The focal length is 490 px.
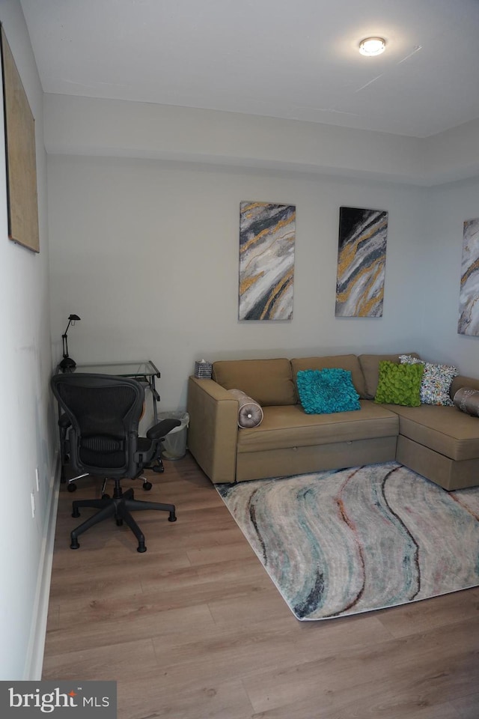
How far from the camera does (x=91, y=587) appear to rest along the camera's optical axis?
8.00 ft

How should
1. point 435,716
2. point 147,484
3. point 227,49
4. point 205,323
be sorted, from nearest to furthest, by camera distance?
point 435,716
point 227,49
point 147,484
point 205,323

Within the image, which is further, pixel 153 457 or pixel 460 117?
pixel 460 117

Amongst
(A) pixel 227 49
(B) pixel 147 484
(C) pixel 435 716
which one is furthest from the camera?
(B) pixel 147 484

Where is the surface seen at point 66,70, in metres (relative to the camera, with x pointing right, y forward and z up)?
(-1.05, 3.00, 1.76)

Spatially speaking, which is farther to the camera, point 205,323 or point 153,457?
point 205,323

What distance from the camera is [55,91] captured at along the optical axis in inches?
131

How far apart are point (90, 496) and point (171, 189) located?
248cm

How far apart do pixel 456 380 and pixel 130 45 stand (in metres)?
3.56

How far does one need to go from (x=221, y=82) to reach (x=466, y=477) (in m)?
3.21

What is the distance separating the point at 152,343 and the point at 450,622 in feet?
9.52

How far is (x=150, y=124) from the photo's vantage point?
11.6 ft

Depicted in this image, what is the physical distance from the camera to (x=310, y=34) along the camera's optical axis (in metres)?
2.52

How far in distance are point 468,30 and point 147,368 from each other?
118 inches

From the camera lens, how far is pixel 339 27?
2449mm

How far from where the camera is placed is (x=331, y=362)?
4.48 metres

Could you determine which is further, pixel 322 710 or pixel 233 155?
pixel 233 155

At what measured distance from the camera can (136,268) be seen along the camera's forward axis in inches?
159

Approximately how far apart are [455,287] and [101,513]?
3665 millimetres

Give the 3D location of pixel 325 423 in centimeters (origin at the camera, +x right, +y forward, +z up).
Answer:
(67, 383, -50)

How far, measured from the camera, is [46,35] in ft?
8.45

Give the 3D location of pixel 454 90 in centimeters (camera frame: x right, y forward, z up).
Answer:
(140, 320, 174)

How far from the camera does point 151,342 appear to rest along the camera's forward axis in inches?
165
